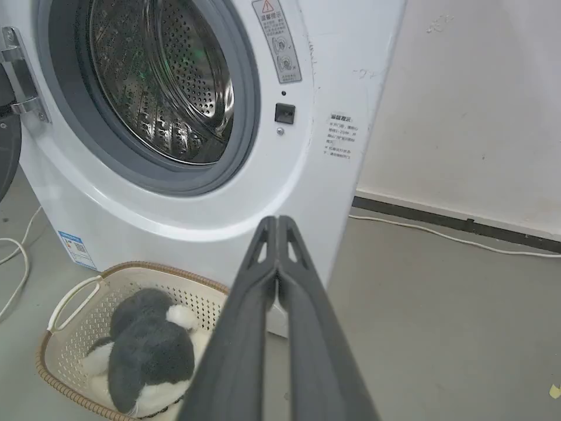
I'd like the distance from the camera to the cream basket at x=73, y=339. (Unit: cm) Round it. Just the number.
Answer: 48
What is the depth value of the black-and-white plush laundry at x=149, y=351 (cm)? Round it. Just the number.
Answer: 44
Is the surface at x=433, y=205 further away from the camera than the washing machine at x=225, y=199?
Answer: yes
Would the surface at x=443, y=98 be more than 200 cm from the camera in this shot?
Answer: no
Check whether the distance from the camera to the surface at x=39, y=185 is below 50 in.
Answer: yes
